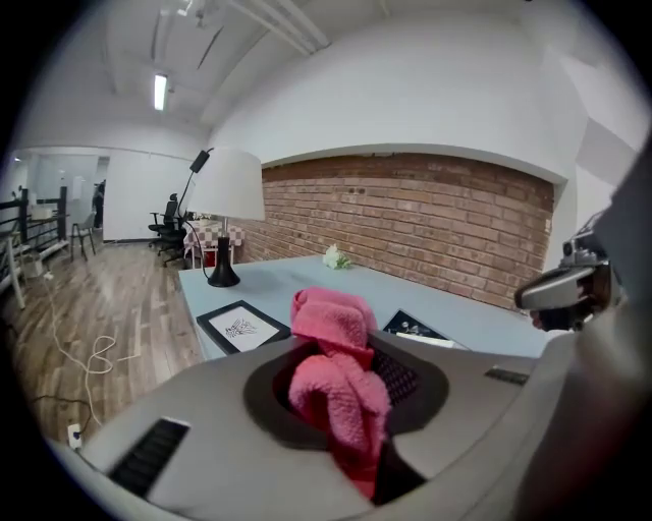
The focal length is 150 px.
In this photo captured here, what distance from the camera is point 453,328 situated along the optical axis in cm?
35.4

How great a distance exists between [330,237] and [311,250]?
7.34 inches

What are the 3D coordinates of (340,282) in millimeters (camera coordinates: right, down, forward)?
(25, 96, 585)

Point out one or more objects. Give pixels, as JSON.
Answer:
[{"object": "cloth", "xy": [336, 388]}]

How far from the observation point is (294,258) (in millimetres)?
780

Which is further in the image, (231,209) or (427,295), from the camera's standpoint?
(427,295)

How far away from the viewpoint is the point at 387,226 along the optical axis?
0.794 meters

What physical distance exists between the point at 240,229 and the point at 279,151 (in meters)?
0.998

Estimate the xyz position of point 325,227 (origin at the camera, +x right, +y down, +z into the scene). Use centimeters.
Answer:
(-5.8, -20.1, 100.8)

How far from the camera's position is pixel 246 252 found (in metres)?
1.600

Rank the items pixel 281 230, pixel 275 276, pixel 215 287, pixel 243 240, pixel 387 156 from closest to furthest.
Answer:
pixel 215 287 → pixel 275 276 → pixel 387 156 → pixel 281 230 → pixel 243 240

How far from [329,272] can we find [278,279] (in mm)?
247

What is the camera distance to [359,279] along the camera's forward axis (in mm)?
650

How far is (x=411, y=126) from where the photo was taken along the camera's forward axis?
0.545 meters

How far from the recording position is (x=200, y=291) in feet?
1.019

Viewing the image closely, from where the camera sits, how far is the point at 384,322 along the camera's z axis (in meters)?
0.366

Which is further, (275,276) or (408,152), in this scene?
(408,152)

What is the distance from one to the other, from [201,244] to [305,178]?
1170 mm
